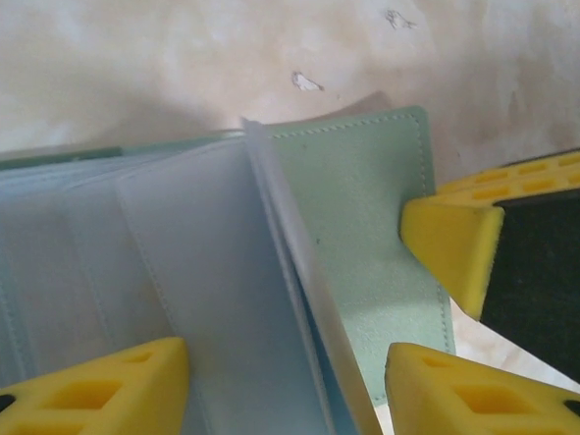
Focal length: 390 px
I'd like the distance from the camera to the spot at pixel (437,269). Give it in m.
I'd say 0.12 m.

Please report the distance between the lens and the spot at pixel (331,117). Give it in m.
Roughly 0.14 m.

Who's closer to the camera, the spot at pixel (210,106) or the spot at pixel (97,255)?
The spot at pixel (97,255) is closer to the camera.

Check whether the spot at pixel (401,396) lies at a greater depth than the spot at pixel (309,366). Write 1 for yes and 0 for no.
0

